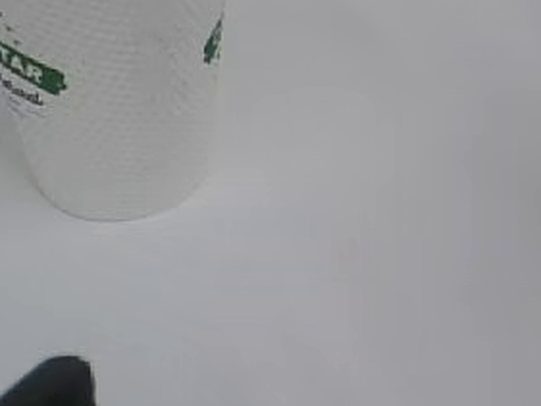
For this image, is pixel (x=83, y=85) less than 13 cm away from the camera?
nope
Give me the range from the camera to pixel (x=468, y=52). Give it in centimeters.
36.8 cm
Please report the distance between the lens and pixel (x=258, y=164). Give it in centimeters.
31.9 cm
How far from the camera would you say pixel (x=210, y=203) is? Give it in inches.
12.0 in
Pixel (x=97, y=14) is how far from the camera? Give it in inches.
9.3 in
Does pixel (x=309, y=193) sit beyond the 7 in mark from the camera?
yep
